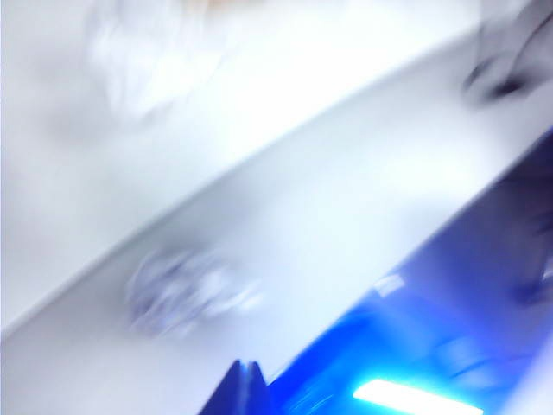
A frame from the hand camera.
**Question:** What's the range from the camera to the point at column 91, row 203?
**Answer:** 232 mm

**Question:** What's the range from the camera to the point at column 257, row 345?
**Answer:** 286 mm

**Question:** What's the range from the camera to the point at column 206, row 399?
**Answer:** 271 mm

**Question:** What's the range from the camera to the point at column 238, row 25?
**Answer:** 282 mm

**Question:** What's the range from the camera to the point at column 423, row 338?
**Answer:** 320 mm

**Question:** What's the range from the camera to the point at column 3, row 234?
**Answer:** 216 mm

